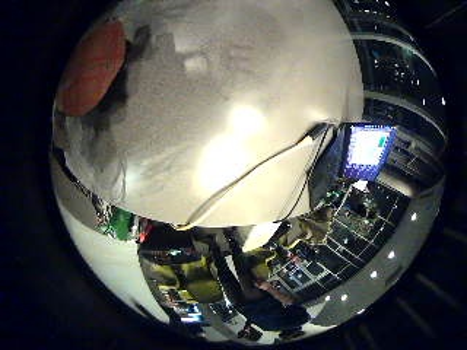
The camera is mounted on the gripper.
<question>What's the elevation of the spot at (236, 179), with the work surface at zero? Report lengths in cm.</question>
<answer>0.0 centimetres</answer>
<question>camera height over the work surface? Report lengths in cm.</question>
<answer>11.5 centimetres</answer>
